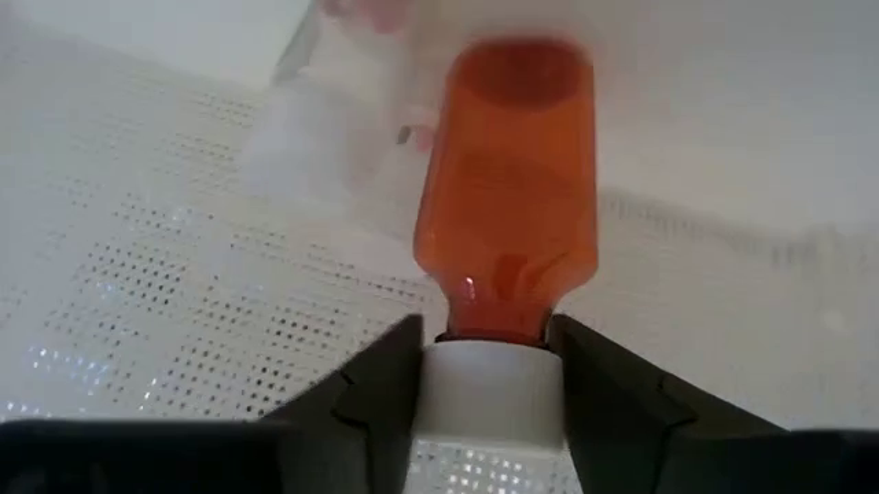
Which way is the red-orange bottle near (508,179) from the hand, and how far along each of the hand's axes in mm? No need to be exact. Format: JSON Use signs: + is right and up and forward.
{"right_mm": 4, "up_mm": 37, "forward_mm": 1}
